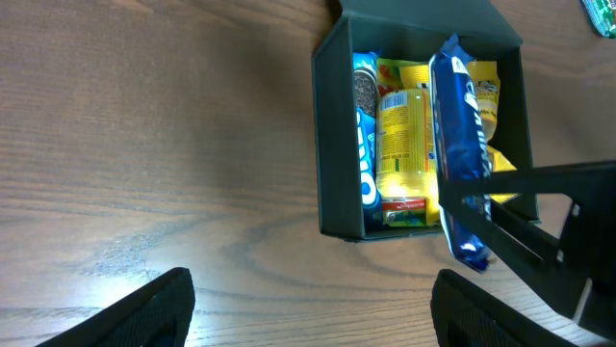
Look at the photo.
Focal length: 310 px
Query: Sideways adjustment for the blue packet near 364,59 in cm? No need to be exact.
Result: right 5 cm
Query: How far above or below the gripper's pointing line is the blue packet near 364,59 in the wrist camera image in cm? No need to be exact.
Result: up 4 cm
Query: What distance is the blue packet near 364,59 from the camera at in cm? No need to be exact.
Result: 29 cm
